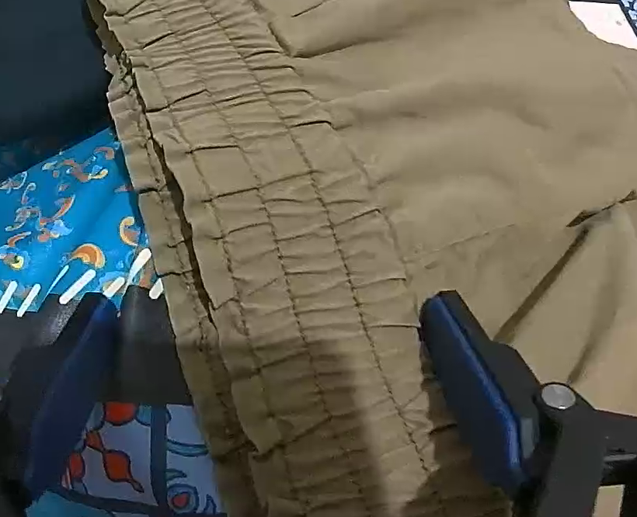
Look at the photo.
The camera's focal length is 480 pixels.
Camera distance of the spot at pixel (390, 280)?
11.2 cm
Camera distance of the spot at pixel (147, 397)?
10.7 cm
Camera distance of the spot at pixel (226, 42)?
14.0 cm
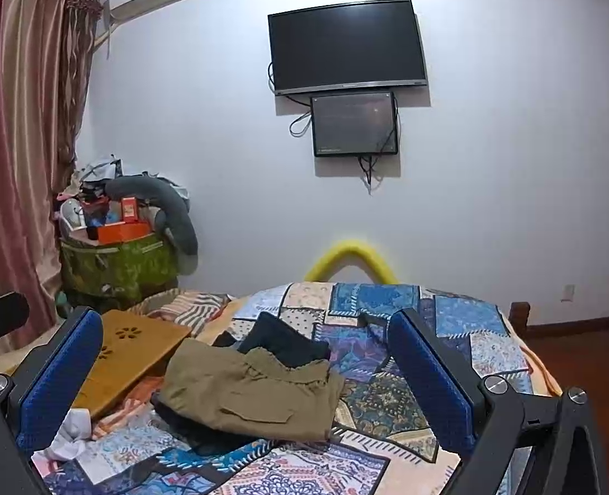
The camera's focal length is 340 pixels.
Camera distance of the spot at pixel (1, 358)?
85.3 cm
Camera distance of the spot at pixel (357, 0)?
134.8 cm
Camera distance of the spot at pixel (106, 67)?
175.5 cm
